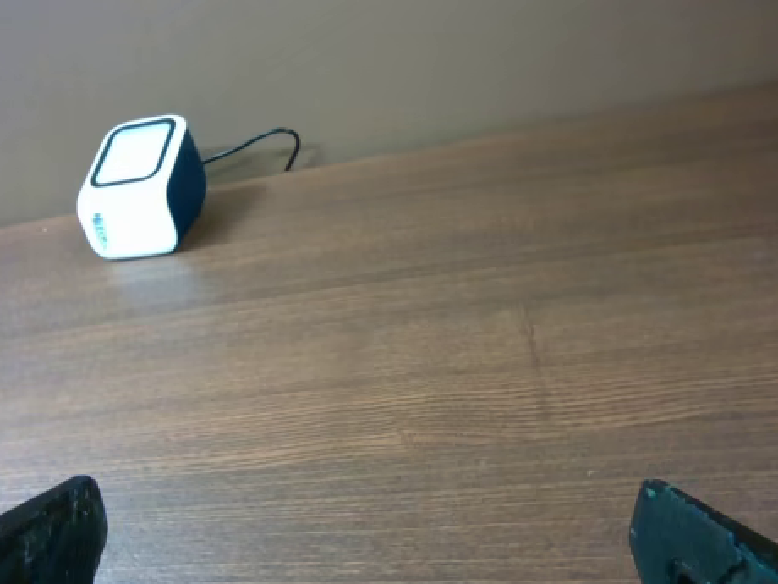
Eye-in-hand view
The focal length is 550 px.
1. Sideways, where's the white barcode scanner at (x=142, y=192) compared to the fingertips? (in inches) Roughly is fine. Return JSON. Count right as positive.
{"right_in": -8}
2. Tell me the along-axis distance from the gripper's tips to the white barcode scanner at (x=142, y=192). (in inches) Roughly is fine. Return JSON.
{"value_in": 15}
